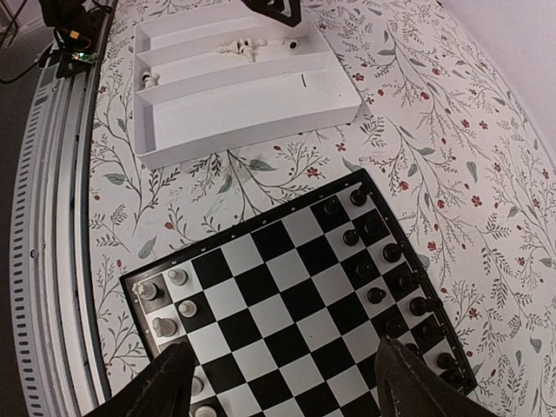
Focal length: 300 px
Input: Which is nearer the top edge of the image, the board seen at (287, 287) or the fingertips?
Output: The board seen at (287, 287) is closer to the top edge than the fingertips.
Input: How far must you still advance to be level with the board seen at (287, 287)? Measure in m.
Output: It's 0.15 metres.
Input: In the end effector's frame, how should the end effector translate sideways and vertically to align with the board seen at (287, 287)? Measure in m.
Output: Shift 0.01 metres to the right and 0.09 metres down.
